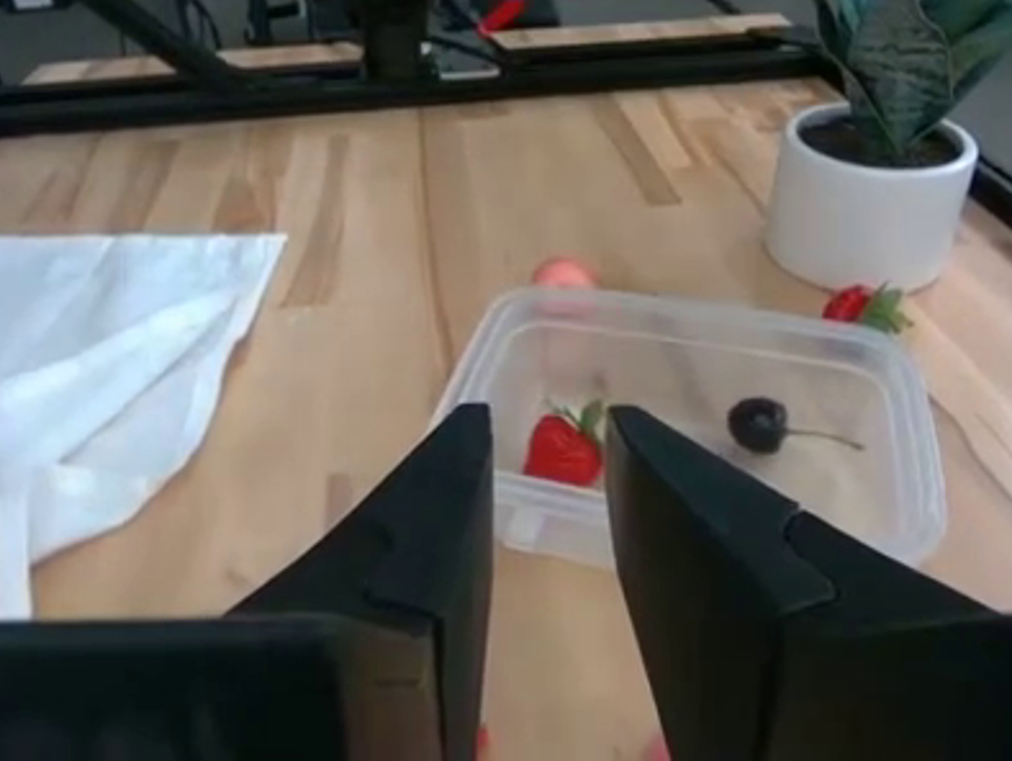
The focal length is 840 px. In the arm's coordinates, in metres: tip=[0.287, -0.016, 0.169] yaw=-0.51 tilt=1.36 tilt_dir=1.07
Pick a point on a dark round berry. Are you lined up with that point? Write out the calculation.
Dark round berry: pixel (759, 417)
Going straight down, the gripper lands: below the image
Error right in the image ≈ 0.094 m
Error up in the image ≈ 0.186 m
Image right, in the arm's axes = (cos(yaw), sin(yaw)) = (cos(-0.51), sin(-0.51)) = (0.873, -0.488)
Image up, in the arm's axes = (-sin(yaw), cos(yaw)) = (0.488, 0.873)
Move = error right × image right + error up × image up = 0.094 × (0.873, -0.488) + 0.186 × (0.488, 0.873) = (0.173, 0.117) m
New position = tip + move = (0.287, -0.016) + (0.173, 0.117) = (0.460, 0.101) m
Length of the move = √(0.173² + 0.117²) = 0.209 m
Lined up (within 0.02 m)? 0.209 ≥ 0.02, so no
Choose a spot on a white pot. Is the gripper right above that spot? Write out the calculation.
White pot: pixel (861, 222)
Going straight down, the gripper lands: below the image
Error right in the image ≈ 0.176 m
Error up in the image ≈ 0.307 m
Image right, in the arm's axes = (cos(yaw), sin(yaw)) = (cos(-0.51), sin(-0.51)) = (0.873, -0.488)
Image up, in the arm's axes = (-sin(yaw), cos(yaw)) = (0.488, 0.873)
Move = error right × image right + error up × image up = 0.176 × (0.873, -0.488) + 0.307 × (0.488, 0.873) = (0.303, 0.182) m
New position = tip + move = (0.287, -0.016) + (0.303, 0.182) = (0.590, 0.166) m
Length of the move = √(0.303² + 0.182²) = 0.353 m
Lined up (within 0.02 m)? 0.353 ≥ 0.02, so no
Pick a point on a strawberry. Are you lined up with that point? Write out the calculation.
Strawberry: pixel (563, 443)
Going straight down, the gripper lands: below the image
Error right in the image ≈ 0.012 m
Error up in the image ≈ 0.166 m
Image right, in the arm's axes = (cos(yaw), sin(yaw)) = (cos(-0.51), sin(-0.51)) = (0.873, -0.488)
Image up, in the arm's axes = (-sin(yaw), cos(yaw)) = (0.488, 0.873)
Move = error right × image right + error up × image up = 0.012 × (0.873, -0.488) + 0.166 × (0.488, 0.873) = (0.091, 0.139) m
New position = tip + move = (0.287, -0.016) + (0.091, 0.139) = (0.378, 0.123) m
Length of the move = √(0.091² + 0.139²) = 0.166 m
Lined up (within 0.02 m)? 0.166 ≥ 0.02, so no
